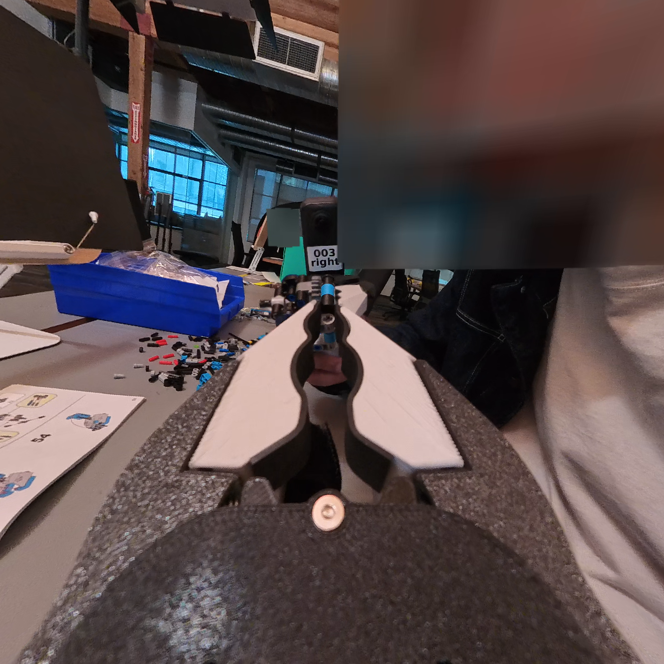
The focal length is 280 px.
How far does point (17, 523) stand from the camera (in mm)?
175

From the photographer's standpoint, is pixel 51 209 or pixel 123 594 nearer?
pixel 123 594

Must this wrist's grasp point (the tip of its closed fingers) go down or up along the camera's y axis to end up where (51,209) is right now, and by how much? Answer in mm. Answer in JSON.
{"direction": "up", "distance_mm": 141}

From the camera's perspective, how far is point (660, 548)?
0.21 metres

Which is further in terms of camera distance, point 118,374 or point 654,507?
point 118,374

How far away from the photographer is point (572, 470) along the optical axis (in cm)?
27.8

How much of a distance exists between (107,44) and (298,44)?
10.740 feet

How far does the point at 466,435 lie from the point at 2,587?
245mm

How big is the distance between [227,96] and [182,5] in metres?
5.28

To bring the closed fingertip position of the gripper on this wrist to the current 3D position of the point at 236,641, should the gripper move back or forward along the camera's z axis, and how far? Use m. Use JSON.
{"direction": "back", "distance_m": 0.115}

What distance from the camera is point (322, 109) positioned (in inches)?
165.18

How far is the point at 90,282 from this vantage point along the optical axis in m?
0.48

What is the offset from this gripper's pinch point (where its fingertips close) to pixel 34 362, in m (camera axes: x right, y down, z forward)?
(-0.365, 0.052, 0.190)

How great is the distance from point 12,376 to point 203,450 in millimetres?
403

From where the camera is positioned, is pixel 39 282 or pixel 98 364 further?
pixel 39 282

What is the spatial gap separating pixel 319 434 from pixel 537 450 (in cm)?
26.5

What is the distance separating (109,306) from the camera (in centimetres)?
50.1

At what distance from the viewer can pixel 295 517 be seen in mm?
51

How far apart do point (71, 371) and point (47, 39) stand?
1.497 ft

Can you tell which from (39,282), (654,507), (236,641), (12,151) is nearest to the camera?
(236,641)

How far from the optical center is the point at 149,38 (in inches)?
129.17

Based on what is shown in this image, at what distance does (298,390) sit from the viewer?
83 millimetres

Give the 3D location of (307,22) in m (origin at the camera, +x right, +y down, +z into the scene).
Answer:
(-0.270, -3.385, 3.045)

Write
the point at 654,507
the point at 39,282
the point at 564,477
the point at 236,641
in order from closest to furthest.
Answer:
the point at 236,641, the point at 654,507, the point at 564,477, the point at 39,282

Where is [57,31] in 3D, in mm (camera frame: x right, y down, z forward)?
(-3533, -3872, 3592)

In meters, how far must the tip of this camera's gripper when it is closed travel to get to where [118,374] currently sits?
0.34

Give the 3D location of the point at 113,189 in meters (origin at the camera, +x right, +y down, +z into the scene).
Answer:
(-0.355, -0.231, 0.452)
